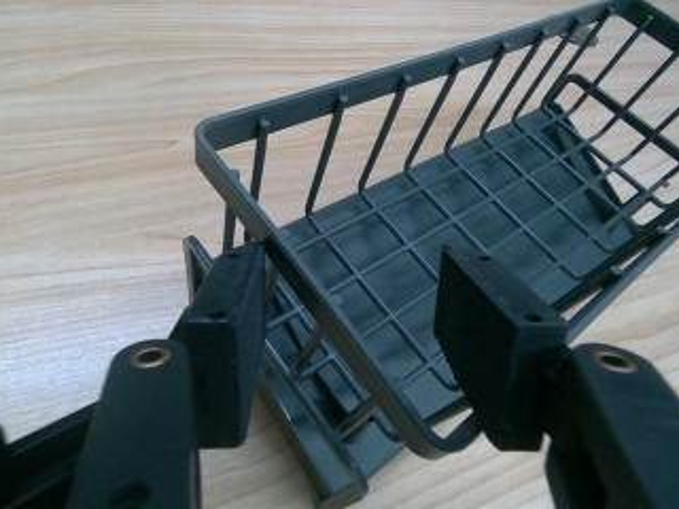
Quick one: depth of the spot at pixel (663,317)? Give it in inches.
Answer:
10.3 inches.
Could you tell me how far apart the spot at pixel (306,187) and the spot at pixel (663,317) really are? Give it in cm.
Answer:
20.7 centimeters.
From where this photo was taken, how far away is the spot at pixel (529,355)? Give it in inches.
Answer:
2.9 inches.
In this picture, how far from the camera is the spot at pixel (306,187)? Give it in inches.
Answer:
9.6 inches.
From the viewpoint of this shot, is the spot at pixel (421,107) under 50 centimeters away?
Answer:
Yes.
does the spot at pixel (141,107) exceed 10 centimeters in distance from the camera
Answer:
Yes.
